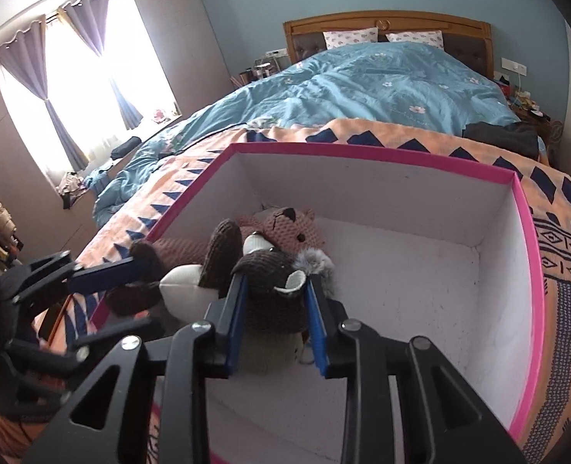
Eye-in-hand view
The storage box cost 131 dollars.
Question: The point located at (271,291) and the point located at (291,230): distance? Give it in inches. Round it.
Answer: 4

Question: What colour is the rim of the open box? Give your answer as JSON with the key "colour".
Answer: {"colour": "pink"}

Question: At what distance from the camera does the point located at (271,291) appear? Give it in inches. Round it.
Answer: 5

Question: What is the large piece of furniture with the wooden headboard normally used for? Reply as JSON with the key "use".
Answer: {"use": "sleeping"}

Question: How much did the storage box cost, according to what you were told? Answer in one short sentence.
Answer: The storage box cost 131 dollars.

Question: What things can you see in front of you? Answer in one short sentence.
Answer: I can see an open box with soft toys in it, a bed with pillows, a window with curtains, and black gripper fingers.

